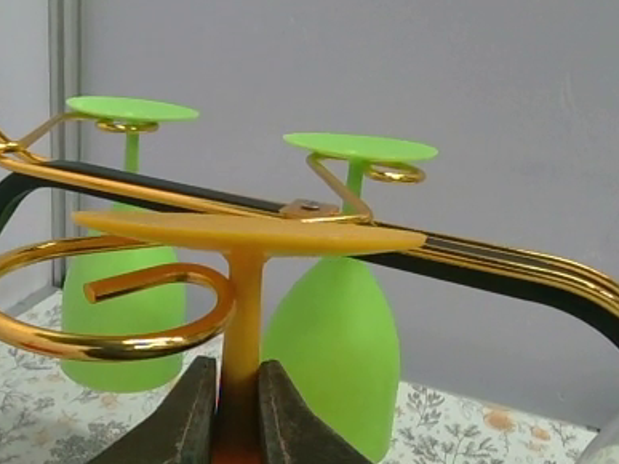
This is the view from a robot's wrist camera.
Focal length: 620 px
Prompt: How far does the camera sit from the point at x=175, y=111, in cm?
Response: 36.8 cm.

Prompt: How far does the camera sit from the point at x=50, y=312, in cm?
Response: 67.4 cm.

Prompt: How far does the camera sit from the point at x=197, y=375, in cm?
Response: 12.6 cm.

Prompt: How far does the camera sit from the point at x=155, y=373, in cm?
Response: 38.7 cm.

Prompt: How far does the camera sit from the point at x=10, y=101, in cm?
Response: 64.1 cm.

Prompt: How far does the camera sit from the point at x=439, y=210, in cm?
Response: 67.4 cm.

